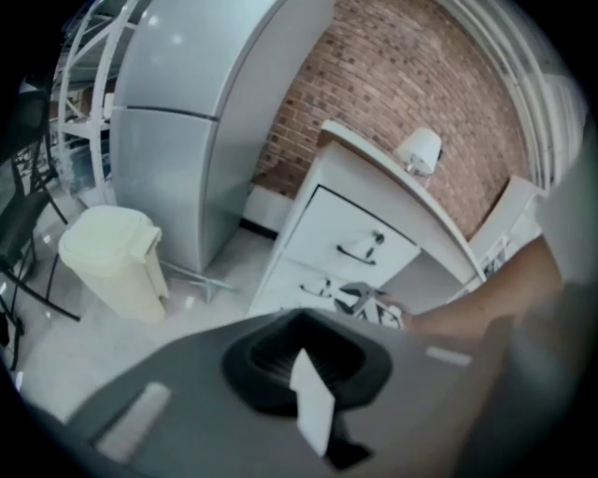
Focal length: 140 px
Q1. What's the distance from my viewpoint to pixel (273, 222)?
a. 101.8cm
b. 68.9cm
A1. a

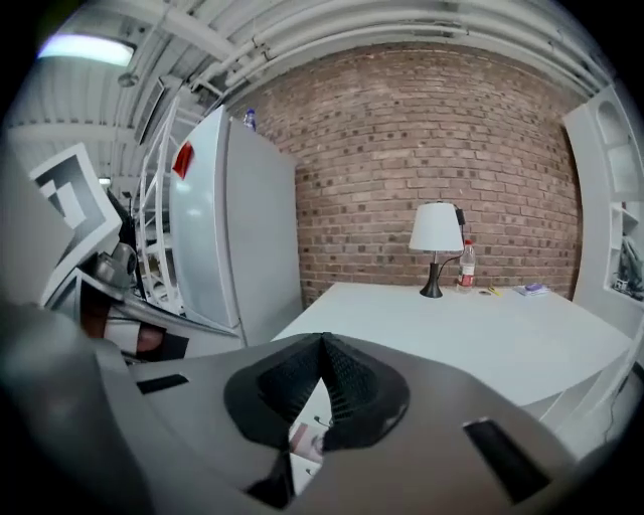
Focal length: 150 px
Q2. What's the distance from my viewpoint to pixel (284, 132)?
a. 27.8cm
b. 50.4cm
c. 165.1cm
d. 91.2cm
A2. d

